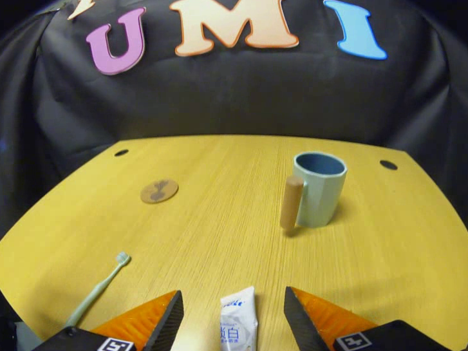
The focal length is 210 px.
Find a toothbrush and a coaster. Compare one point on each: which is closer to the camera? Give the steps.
Toothbrush: at (96, 290), depth ~ 21.2 cm
Coaster: at (158, 190), depth ~ 40.7 cm
Depths: 21.2 < 40.7
Answer: toothbrush
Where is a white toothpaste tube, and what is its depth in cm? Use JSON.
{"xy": [238, 344], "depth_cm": 14.2}
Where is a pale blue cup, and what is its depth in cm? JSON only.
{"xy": [318, 189], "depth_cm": 24.8}
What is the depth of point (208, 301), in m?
0.21
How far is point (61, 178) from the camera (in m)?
0.79
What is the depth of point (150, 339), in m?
0.08
